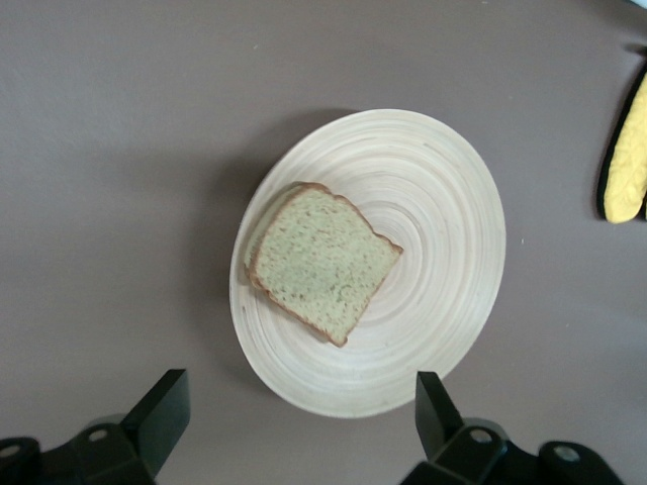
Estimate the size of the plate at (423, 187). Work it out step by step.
Real size ≈ 30.2 cm
Edge pixels: (295, 405), (437, 122)
Size in pixels = √((437 − 295)² + (405 − 122)²) = 317 px
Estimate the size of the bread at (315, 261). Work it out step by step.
Real size ≈ 11.0 cm
Edge pixels: (284, 308), (353, 206)
Size in pixels = √((353 − 284)² + (308 − 206)²) = 123 px
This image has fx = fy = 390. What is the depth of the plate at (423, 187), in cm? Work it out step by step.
Depth = focal length × real size / size in pixels = 390 × 30.2 / 317 = 37.2 cm
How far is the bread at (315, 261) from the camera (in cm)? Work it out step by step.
Depth = focal length × real size / size in pixels = 390 × 11.0 / 123 = 34.9 cm
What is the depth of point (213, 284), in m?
0.358
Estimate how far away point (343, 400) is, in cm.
40.7
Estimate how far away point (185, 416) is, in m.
0.150
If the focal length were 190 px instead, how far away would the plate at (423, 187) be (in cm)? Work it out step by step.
Depth = focal length × real size / size in pixels = 190 × 30.2 / 317 = 18.1 cm
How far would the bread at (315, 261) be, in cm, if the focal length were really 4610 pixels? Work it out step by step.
Depth = focal length × real size / size in pixels = 4610 × 11.0 / 123 = 412.3 cm
